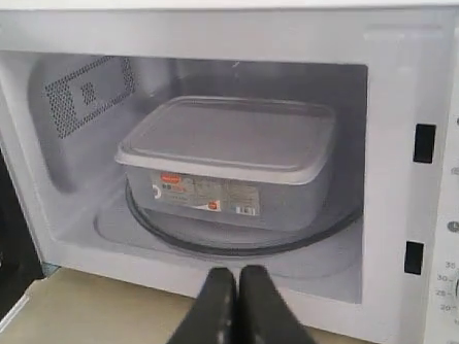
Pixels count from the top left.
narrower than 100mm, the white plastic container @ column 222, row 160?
No

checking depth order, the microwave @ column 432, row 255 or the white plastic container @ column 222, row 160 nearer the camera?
The microwave is nearer.

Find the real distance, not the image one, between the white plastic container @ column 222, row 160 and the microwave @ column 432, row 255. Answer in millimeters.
They're about 182mm apart.

